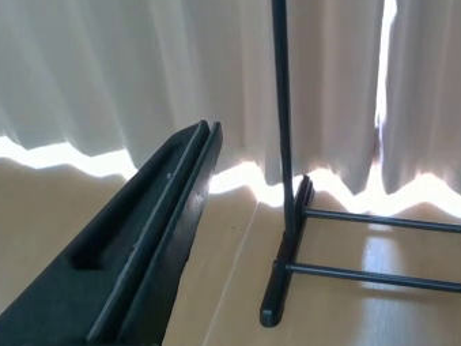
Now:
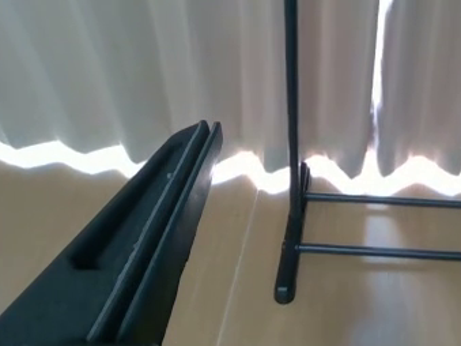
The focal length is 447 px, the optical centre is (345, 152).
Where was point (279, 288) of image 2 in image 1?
[264, 310]
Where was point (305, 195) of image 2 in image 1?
[303, 211]
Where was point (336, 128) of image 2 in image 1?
[339, 140]
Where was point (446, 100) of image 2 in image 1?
[456, 117]
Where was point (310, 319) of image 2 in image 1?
[296, 345]
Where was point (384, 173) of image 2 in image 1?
[389, 190]
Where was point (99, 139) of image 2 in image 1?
[105, 142]
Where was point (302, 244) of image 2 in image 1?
[295, 264]
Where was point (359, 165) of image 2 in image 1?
[363, 180]
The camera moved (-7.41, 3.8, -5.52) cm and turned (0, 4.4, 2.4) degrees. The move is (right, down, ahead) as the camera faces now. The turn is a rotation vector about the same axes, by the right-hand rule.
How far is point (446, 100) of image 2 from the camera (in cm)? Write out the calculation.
In image 1: (456, 117)
Lens distortion: small
Corrected for the turn = (456, 117) rotated by (0, -4.4, -2.4) degrees = (419, 114)
Disparity in x = 419 - 446 = -27 px
Pixels from centre = 419 - 345 = 74 px
Depth = (focal length × move right - pixels from centre × move ahead) / disparity = (447 × (-7.41) - 74 × (-5.52)) / (-27) = (-3312.27 - (-408.48)) / (-27) = -2903.79 / (-27) = 107.5 cm
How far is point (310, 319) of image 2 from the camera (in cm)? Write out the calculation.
In image 1: (296, 345)
Lens distortion: small
Corrected for the turn = (296, 345) rotated by (0, -4.4, -2.4) degrees = (269, 350)
Disparity in x = 269 - 310 = -41 px
Pixels from centre = 269 - 345 = -76 px
Depth = (focal length × move right - pixels from centre × move ahead) / disparity = (447 × (-7.41) - (-76) × (-5.52)) / (-41) = (-3312.27 - 419.52) / (-41) = -3731.79 / (-41) = 91.0 cm
